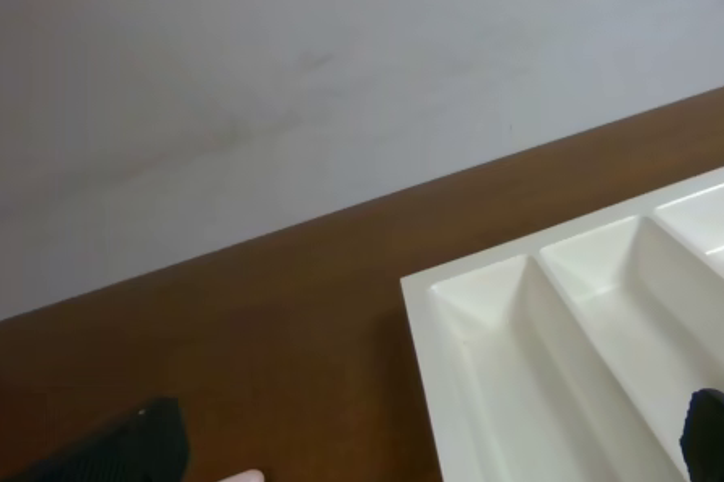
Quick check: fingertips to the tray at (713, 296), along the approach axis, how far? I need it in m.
0.176
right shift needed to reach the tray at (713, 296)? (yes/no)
yes
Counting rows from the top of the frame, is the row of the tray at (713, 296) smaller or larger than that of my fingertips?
smaller
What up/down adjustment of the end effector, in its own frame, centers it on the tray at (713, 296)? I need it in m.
0.087 down
